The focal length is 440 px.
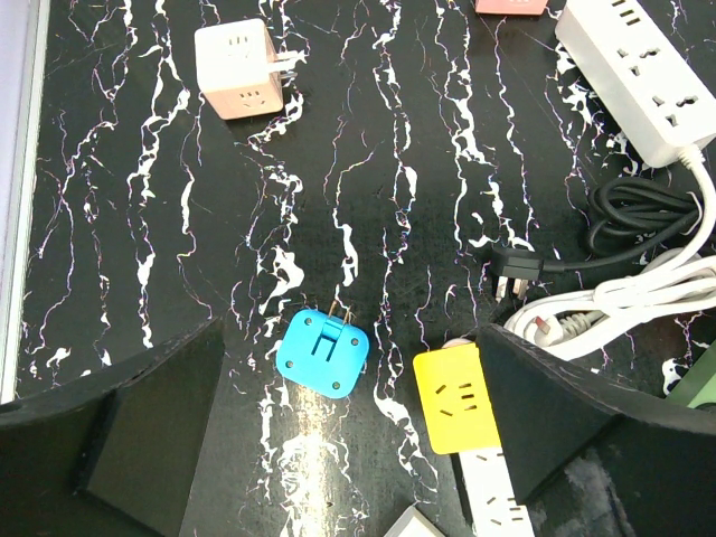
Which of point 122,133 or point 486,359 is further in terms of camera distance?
point 122,133

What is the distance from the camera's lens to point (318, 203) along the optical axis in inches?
14.74

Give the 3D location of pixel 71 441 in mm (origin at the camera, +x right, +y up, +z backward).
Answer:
(-46, -27, -68)

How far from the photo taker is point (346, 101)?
390mm

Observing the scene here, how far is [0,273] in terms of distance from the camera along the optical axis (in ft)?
1.265

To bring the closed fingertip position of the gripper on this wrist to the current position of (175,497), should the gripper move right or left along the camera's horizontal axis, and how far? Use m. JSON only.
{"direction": "left", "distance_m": 0.044}

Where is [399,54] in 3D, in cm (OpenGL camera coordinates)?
(3.7, 19.8, -39.4)

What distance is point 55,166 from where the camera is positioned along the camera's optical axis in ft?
1.315

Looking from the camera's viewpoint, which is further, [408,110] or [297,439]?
[408,110]

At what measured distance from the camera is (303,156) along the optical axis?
0.383m

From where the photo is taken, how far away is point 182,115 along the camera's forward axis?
0.400 m

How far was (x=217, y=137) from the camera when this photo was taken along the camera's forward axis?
1.289 ft

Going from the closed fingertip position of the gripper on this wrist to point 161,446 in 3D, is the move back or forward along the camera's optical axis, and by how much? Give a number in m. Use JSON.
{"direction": "back", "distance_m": 0.049}

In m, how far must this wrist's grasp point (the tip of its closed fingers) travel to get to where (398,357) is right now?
0.205

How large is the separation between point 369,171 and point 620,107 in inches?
8.12

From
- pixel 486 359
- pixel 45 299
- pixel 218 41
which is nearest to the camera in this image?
pixel 486 359

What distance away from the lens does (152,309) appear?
36.9 cm

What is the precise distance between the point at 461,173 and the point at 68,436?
0.347 meters

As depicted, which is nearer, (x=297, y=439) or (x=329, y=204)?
(x=297, y=439)

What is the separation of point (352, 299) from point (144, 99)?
0.274 meters

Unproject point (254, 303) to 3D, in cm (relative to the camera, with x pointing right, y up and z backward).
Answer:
(-8.7, -2.6, -36.3)

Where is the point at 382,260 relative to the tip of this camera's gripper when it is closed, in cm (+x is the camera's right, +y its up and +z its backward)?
(2.0, 3.0, -21.2)

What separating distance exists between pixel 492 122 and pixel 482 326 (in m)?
0.176

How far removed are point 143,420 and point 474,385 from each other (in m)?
0.197

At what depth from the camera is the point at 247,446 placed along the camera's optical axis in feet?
1.125

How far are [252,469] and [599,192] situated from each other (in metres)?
0.340

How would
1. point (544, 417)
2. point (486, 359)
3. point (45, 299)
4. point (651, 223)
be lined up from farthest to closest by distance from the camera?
point (45, 299) > point (651, 223) > point (486, 359) > point (544, 417)
